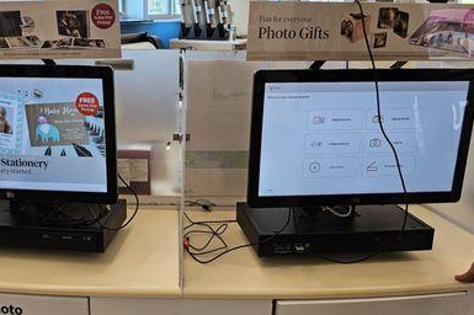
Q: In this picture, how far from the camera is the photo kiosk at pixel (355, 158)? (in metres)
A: Approx. 1.327 metres
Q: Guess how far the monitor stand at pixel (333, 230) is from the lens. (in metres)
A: Approx. 1.315 metres
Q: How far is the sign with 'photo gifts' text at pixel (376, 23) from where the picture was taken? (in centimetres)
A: Approx. 129.9 centimetres
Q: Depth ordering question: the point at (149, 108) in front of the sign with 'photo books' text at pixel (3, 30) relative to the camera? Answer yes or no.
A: No
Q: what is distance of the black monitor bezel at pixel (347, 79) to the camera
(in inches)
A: Approx. 49.8 inches
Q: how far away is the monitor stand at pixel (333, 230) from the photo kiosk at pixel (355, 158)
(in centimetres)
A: Approx. 17.3 centimetres
